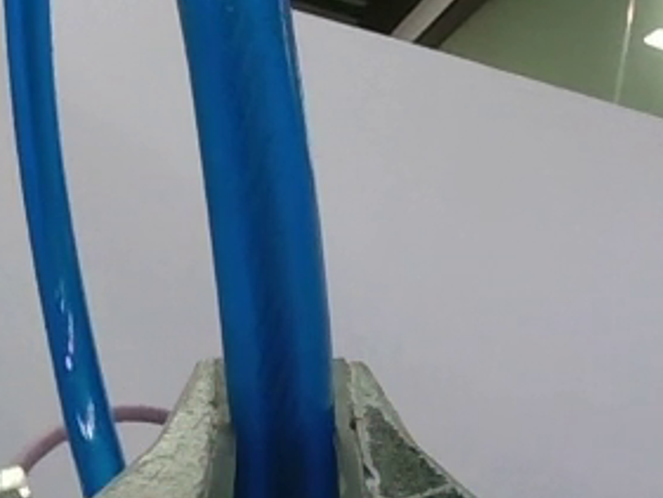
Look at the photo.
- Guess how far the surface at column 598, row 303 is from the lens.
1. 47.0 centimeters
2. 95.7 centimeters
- 2. 95.7 centimeters
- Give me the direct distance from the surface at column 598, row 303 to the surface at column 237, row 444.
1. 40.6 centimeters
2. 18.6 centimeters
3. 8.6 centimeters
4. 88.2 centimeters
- 4. 88.2 centimeters
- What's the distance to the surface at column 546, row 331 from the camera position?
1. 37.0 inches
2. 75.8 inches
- 1. 37.0 inches
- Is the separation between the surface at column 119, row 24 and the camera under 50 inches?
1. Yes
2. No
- 1. Yes
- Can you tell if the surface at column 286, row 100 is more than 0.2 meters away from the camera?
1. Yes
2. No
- 2. No
